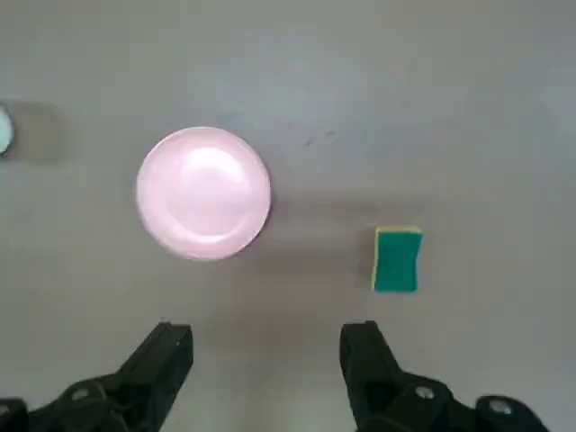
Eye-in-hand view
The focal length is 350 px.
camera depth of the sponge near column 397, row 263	54 centimeters.
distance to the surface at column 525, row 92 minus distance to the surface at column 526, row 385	-10 centimeters.
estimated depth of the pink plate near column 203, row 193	54 centimeters.
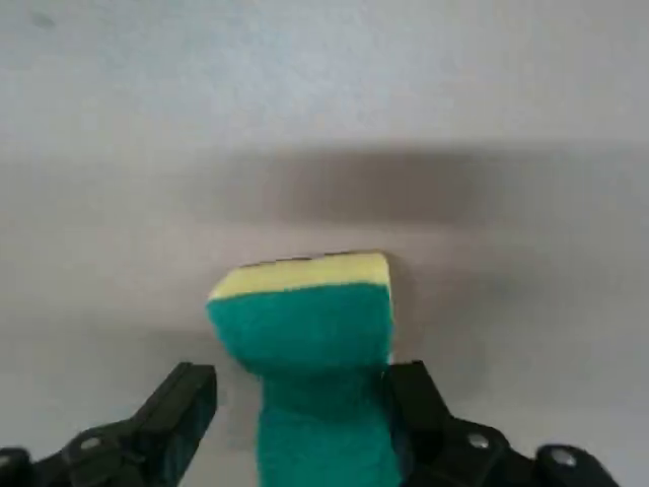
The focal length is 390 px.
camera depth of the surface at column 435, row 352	17 centimeters.
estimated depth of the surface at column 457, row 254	16 centimeters.
